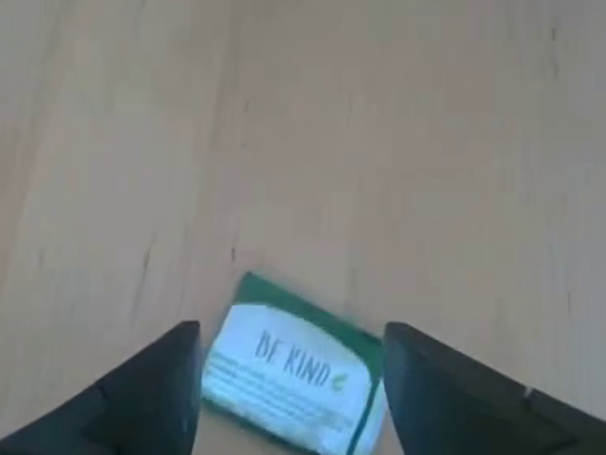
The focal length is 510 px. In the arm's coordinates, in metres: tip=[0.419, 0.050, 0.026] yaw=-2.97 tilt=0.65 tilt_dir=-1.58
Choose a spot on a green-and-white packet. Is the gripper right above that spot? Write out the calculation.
Green-and-white packet: pixel (291, 370)
Going straight down, the gripper lands at: (263, 370)
Error right in the picture ≈ 0.007 m
Error up in the picture ≈ 0.001 m
Picture right, in the arm's axes = (cos(yaw), sin(yaw)) = (cos(-2.97), sin(-2.97)) = (-0.985, -0.171)
Picture up, in the arm's axes = (-sin(yaw), cos(yaw)) = (0.171, -0.985)
Move = error right * picture right + error up * picture up = 0.007 * (-0.985, -0.171) + 0.001 * (0.171, -0.985) = (-0.007, -0.002) m
Goal = tip + move = (0.419, 0.050) + (-0.007, -0.002) = (0.412, 0.048) m
Distance to move = sqrt((-0.007)^2 + (-0.002)^2) = 0.007 m
Lined up (within 0.02 m)? 0.007 < 0.02, so yes
